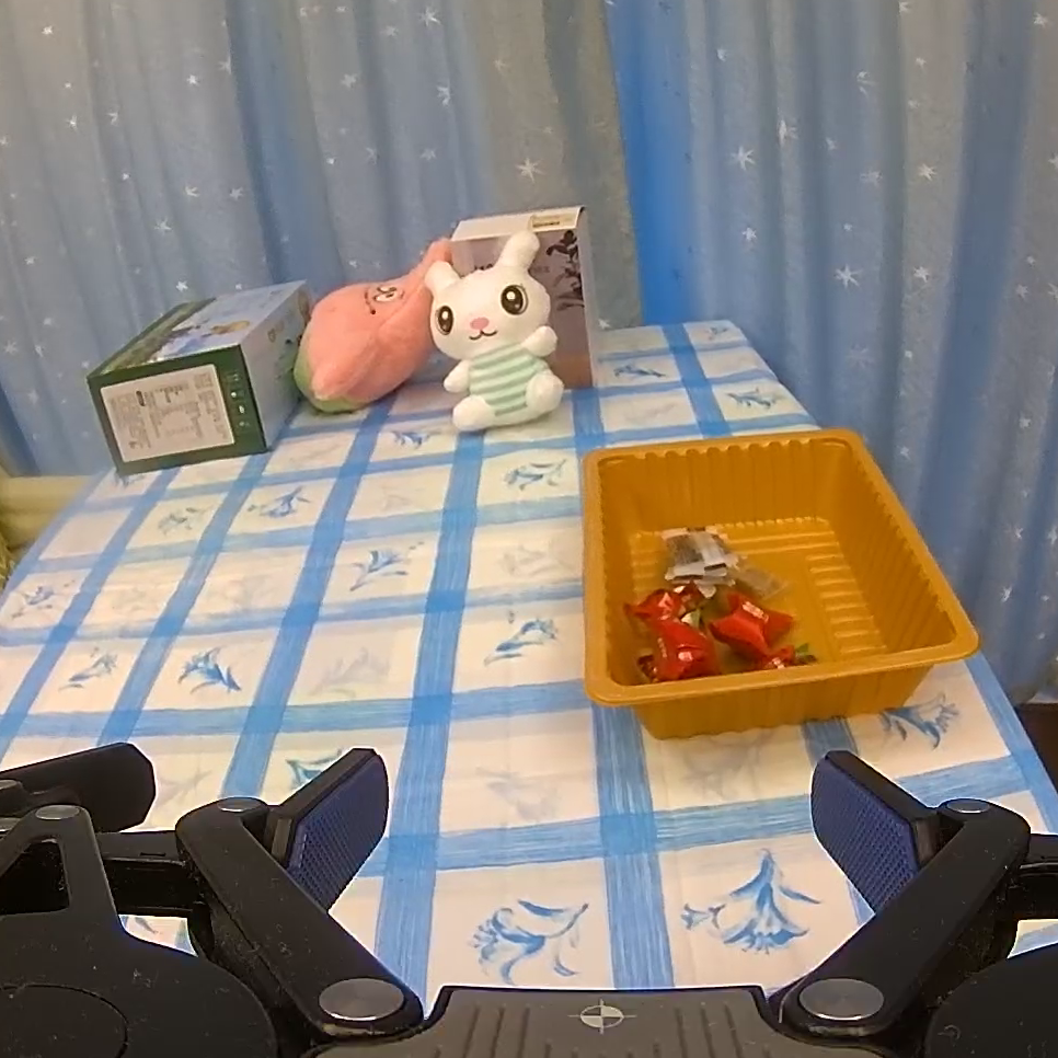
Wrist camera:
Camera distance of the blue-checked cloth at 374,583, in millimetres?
632
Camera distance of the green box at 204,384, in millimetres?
792
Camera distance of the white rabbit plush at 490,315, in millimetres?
769
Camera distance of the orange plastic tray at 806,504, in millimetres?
641
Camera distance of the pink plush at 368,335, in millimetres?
852
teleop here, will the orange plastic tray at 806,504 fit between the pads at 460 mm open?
Yes
